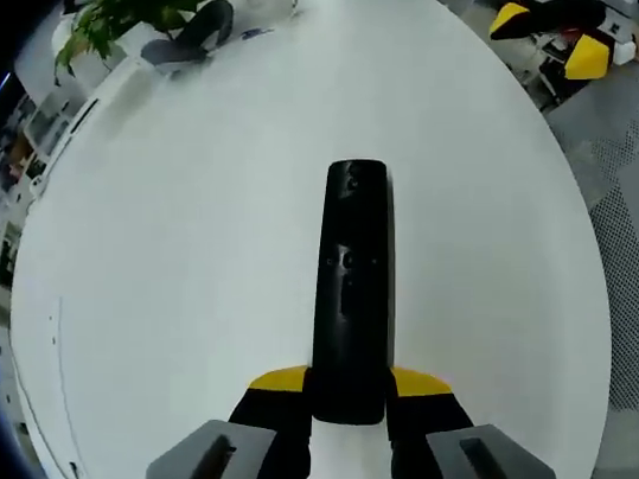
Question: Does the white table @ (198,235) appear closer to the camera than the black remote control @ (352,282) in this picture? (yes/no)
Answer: no

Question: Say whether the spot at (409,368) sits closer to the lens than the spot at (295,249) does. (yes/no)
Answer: yes

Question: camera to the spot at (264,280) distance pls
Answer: That's 14.8 cm.

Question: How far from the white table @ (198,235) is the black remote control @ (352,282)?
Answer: Straight line: 11.8 cm.

